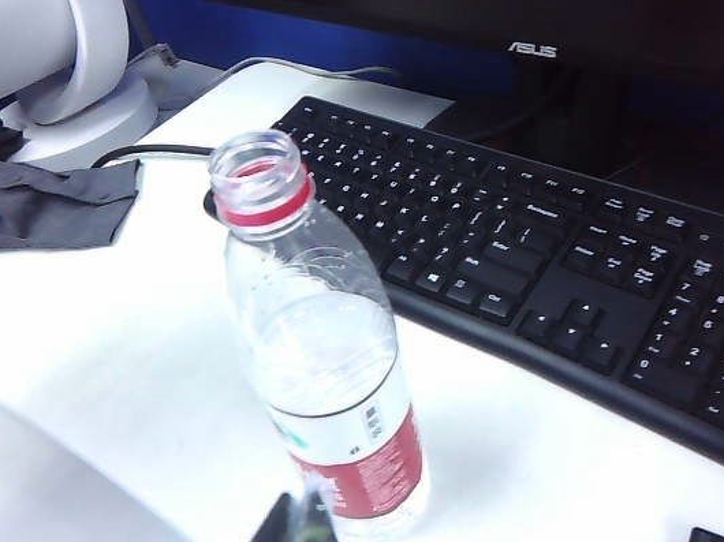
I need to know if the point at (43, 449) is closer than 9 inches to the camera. Nope
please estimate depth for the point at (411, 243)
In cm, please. 44.3 centimetres
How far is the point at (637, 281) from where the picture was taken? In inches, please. 15.1 inches
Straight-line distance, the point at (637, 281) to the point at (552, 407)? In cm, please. 9.4 centimetres
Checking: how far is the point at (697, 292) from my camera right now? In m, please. 0.368 metres
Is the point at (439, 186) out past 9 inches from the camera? Yep
